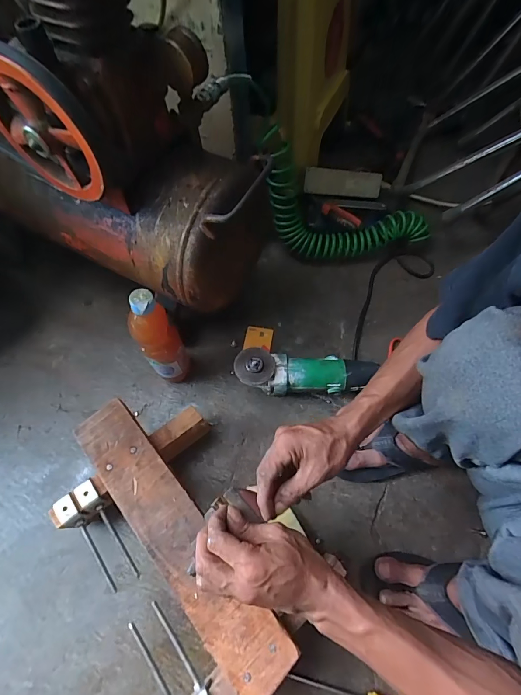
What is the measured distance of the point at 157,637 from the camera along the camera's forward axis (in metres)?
0.491

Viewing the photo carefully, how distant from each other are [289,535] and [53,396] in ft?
1.720

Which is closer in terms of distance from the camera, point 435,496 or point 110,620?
point 110,620

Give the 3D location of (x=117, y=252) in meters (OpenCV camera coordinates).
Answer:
(-0.215, -0.143, 0.516)

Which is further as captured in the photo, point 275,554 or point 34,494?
point 34,494

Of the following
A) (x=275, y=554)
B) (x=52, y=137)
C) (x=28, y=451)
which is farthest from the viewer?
(x=28, y=451)

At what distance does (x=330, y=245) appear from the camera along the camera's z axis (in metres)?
0.774

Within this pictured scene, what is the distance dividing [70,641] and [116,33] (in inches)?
30.01

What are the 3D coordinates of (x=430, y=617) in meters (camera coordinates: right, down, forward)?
(0.237, 0.376, 0.478)

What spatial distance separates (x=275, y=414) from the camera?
0.636 meters

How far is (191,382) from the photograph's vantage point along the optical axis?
0.661 meters

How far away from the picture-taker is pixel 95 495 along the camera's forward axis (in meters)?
0.499

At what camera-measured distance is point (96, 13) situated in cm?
32.8

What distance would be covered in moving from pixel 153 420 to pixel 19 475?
0.773 ft

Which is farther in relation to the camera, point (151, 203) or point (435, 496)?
point (435, 496)

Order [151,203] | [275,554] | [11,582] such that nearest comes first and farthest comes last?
[275,554], [151,203], [11,582]

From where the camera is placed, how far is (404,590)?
0.500 metres

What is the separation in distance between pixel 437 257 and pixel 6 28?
2.823ft

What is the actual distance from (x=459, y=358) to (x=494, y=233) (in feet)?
2.336

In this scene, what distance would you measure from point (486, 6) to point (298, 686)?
1610 mm

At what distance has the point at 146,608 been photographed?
0.503 metres

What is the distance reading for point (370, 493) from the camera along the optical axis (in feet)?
1.906

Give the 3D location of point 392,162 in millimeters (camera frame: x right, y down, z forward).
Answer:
(362, -509, 945)
